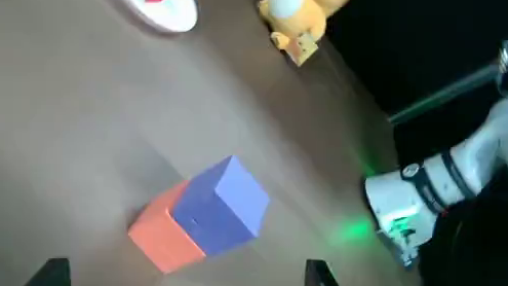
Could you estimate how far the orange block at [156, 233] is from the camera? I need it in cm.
39.1

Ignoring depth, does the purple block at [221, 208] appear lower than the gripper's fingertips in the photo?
no

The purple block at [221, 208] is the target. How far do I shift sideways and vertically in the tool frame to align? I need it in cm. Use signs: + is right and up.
[1.3, -3.6]

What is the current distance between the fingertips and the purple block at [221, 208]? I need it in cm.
19.2

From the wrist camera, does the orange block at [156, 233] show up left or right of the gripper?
left

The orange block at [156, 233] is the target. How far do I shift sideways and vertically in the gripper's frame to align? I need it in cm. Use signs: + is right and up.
[-5.0, -7.3]

